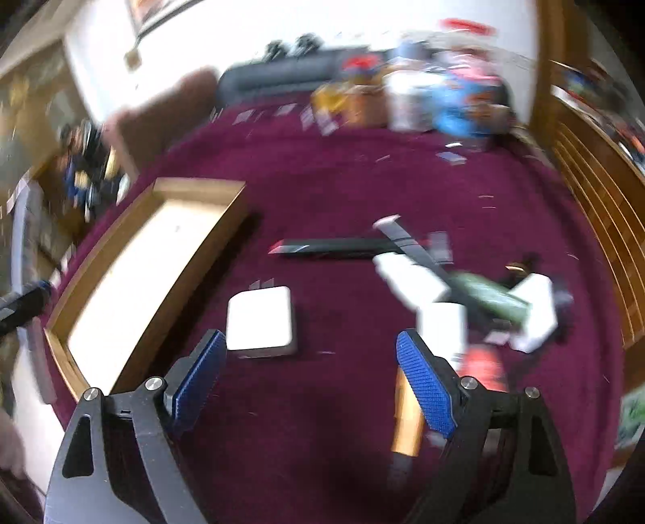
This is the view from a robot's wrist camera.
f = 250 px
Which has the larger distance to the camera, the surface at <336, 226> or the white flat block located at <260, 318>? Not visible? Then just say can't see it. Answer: the surface at <336, 226>
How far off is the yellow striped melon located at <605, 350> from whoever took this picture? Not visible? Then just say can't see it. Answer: can't see it
